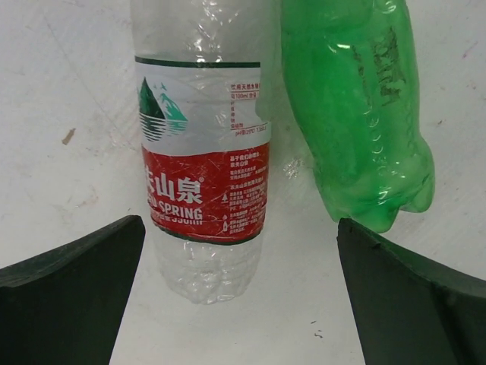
Prompt: If I nudge the bottle at pixel (x=348, y=37) closer to the red label at pixel (x=206, y=188), which way does it travel in the photo, right or left?
1. left 2. right
Response: 1

Prompt: If a robot asked for the rightmost of the bottle at pixel (x=348, y=37) and the red label at pixel (x=206, y=188) picked the bottle at pixel (x=348, y=37), did it make a mistake?
1. yes 2. no
Response: 2

